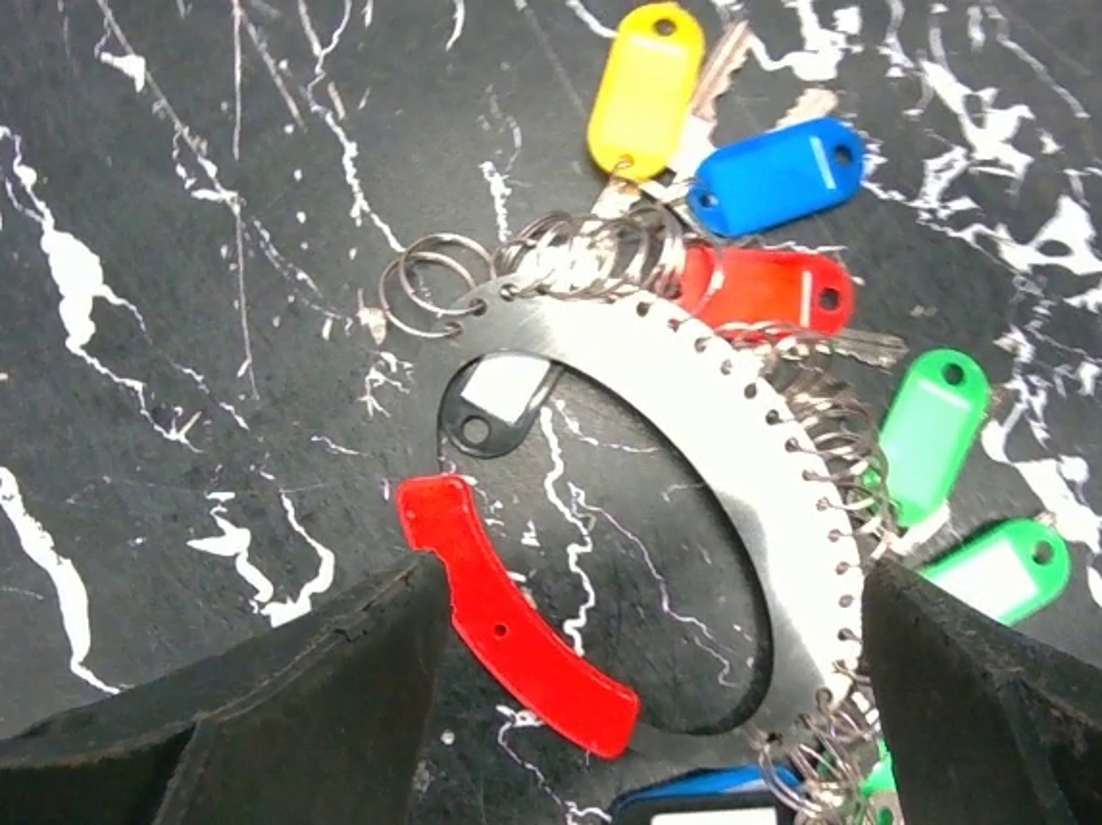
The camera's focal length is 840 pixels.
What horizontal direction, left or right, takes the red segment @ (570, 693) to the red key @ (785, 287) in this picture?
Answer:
Right
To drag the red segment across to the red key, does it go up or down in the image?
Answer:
Up
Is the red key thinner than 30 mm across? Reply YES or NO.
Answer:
YES
